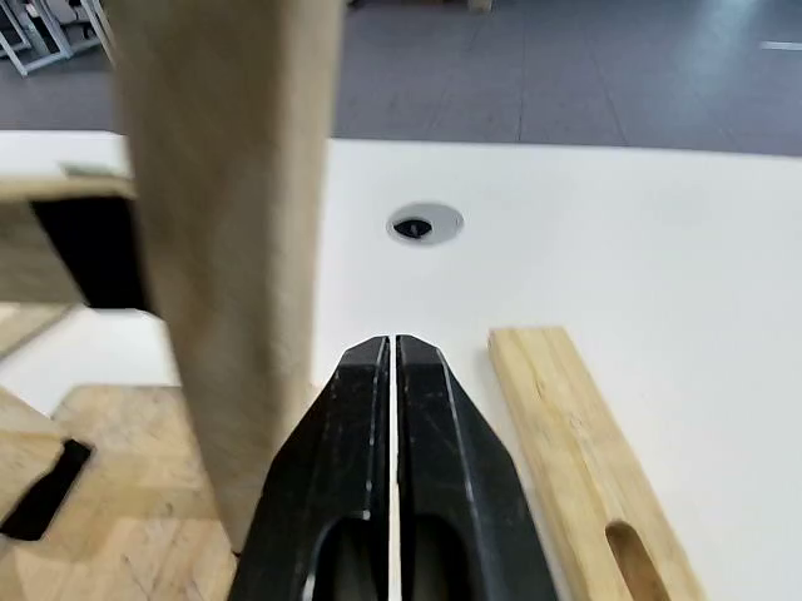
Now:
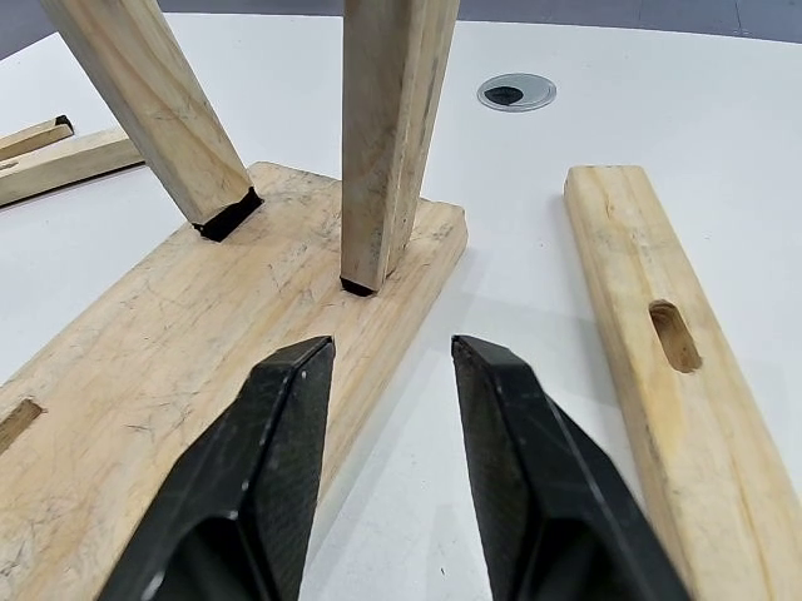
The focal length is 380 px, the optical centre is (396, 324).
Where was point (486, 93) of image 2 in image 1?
[395, 225]
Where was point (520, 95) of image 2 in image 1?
[429, 227]
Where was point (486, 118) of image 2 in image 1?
[398, 255]
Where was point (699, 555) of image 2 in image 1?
out of view
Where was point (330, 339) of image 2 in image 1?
out of view
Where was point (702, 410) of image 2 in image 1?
out of view
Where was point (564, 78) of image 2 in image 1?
[469, 205]
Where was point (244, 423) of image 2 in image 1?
on the gripper
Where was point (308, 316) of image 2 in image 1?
out of view
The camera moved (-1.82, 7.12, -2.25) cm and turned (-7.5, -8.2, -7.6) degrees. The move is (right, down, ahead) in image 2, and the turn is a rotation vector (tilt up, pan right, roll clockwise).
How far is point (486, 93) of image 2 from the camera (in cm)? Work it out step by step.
Match in image 1: (395, 225)
Lens distortion: small
Corrected for the turn = (395, 225) rotated by (7.5, 8.2, 7.6) degrees = (468, 173)
Shift in y = 173 - 93 = 80 px
Pixels from centre = 173 - 324 = -151 px
Depth = (focal length × move down - pixels from centre × move ahead) / shift = (380 × 7.12 - (-151) × (-2.25)) / 80 = (2705.6 - 339.75) / 80 = 2365.85 / 80 = 29.6 cm
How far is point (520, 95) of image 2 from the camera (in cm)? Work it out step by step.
Match in image 1: (429, 227)
Lens distortion: small
Corrected for the turn = (429, 227) rotated by (7.5, 8.2, 7.6) degrees = (505, 178)
Shift in y = 178 - 95 = 83 px
Pixels from centre = 178 - 324 = -146 px
Depth = (focal length × move down - pixels from centre × move ahead) / shift = (380 × 7.12 - (-146) × (-2.25)) / 83 = (2705.6 - 328.5) / 83 = 2377.1 / 83 = 28.6 cm
